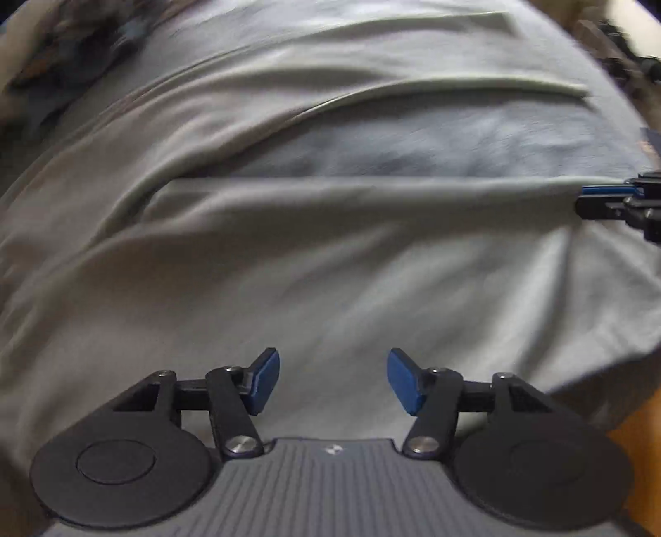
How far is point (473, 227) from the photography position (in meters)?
0.23

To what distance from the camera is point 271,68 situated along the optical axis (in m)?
0.28

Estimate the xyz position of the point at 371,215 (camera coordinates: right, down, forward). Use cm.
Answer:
(2.9, -5.2, 22.6)

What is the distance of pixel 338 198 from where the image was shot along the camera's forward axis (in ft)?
0.74

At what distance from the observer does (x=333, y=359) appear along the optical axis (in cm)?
20.0

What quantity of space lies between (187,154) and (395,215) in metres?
0.19

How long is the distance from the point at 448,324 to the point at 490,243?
0.255 feet

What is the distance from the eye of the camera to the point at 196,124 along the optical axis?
0.864ft

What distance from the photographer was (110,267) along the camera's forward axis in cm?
20.9

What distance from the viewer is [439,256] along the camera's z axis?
22.2 cm

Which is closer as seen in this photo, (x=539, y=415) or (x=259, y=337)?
(x=539, y=415)

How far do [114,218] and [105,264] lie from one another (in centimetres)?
4.4

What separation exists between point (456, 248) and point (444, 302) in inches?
1.76

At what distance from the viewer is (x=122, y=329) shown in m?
0.20

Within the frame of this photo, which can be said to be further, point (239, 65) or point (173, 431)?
point (239, 65)

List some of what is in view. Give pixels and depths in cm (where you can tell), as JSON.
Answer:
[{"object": "grey garment", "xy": [330, 256], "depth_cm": 22.0}, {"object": "dark patterned cloth", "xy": [82, 53]}]

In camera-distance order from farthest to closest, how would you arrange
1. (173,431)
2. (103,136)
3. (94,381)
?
(103,136)
(94,381)
(173,431)

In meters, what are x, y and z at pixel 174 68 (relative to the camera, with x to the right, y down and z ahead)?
(-0.219, -0.303, 0.315)
